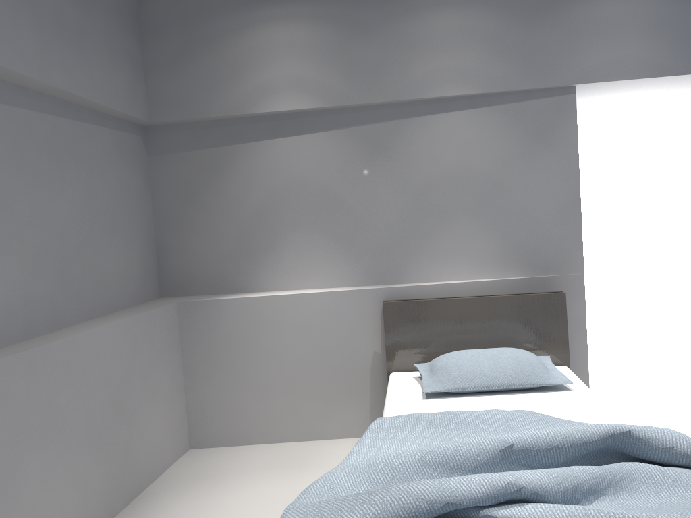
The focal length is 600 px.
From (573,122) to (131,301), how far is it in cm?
278

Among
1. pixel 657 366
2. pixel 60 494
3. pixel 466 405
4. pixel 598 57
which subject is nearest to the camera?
pixel 60 494

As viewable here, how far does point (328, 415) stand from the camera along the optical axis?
11.8 feet

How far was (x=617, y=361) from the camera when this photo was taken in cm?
492

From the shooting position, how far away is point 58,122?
287cm

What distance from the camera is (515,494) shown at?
5.32ft

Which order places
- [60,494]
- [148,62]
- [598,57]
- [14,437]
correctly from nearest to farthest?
[14,437] < [60,494] < [598,57] < [148,62]

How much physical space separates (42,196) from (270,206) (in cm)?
137

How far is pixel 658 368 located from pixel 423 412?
112 inches

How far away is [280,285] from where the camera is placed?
3.77 metres

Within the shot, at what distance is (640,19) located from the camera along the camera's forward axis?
3396mm

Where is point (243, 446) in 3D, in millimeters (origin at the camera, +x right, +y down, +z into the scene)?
(-613, 1131, 3614)

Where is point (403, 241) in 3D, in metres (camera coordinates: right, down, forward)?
(0.35, -0.11, 3.66)

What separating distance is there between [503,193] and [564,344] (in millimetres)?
945

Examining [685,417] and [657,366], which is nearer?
[685,417]

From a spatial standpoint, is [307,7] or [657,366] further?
[657,366]

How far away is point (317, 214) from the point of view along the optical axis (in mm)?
3713

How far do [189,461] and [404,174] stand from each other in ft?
6.89

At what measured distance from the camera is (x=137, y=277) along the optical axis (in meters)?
3.58

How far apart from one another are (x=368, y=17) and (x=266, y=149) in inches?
38.9

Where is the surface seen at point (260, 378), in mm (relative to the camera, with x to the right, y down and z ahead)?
(-509, 720, 3597)

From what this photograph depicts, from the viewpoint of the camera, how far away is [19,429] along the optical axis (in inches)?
88.2

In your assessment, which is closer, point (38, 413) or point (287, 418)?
point (38, 413)
